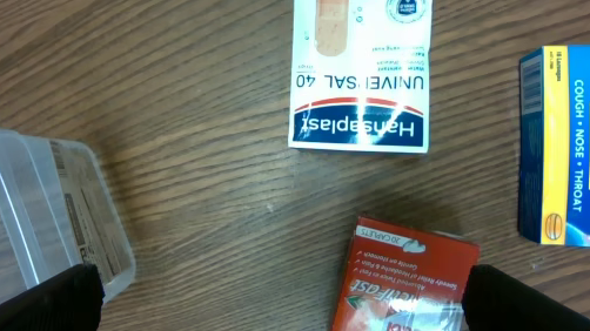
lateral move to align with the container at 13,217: 12.5 centimeters left
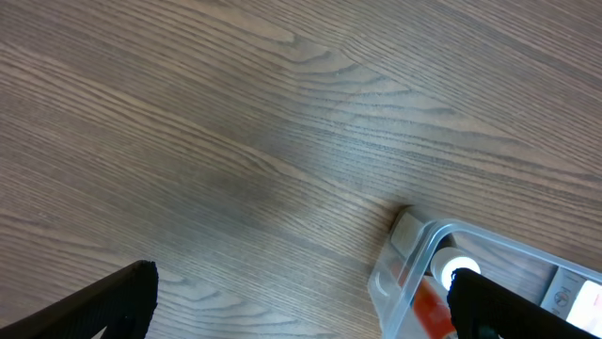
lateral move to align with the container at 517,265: 24.8 centimeters right
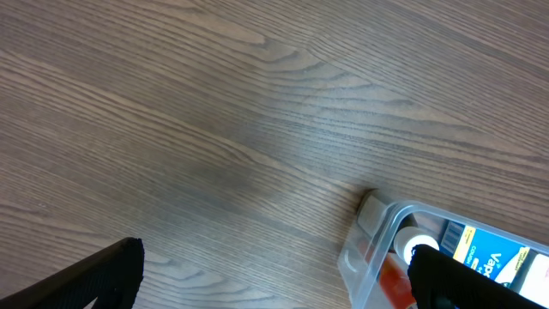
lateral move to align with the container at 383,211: 10.2 centimeters right
